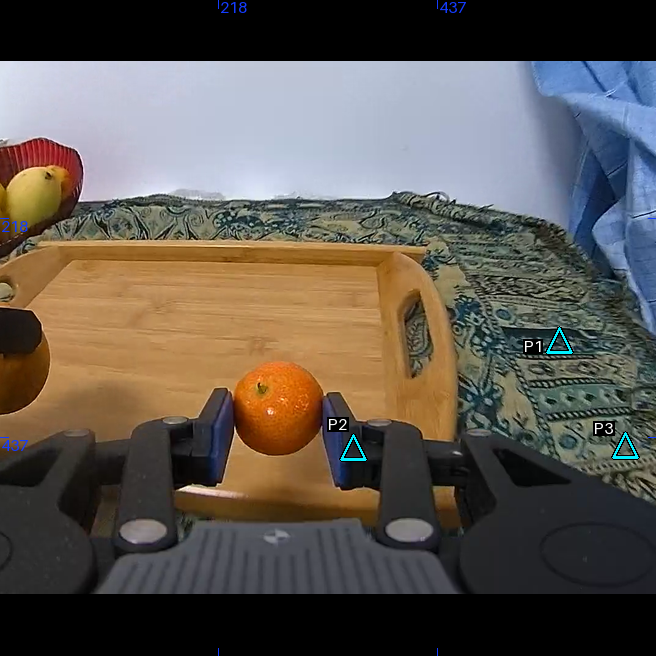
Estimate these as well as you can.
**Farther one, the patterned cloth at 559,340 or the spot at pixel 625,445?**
the patterned cloth at 559,340

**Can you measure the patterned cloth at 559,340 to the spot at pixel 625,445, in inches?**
4.4 in

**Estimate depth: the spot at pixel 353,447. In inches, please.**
4.1 in

